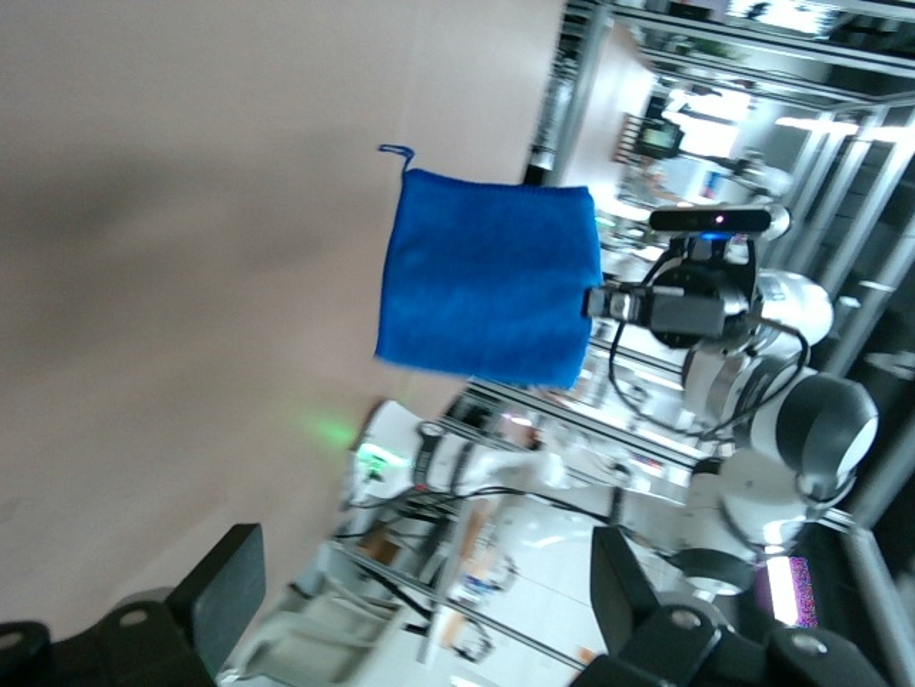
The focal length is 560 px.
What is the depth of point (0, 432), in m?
0.404
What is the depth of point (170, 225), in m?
0.482
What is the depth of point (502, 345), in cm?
43.5
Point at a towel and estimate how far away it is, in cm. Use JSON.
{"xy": [491, 264], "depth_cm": 43.3}
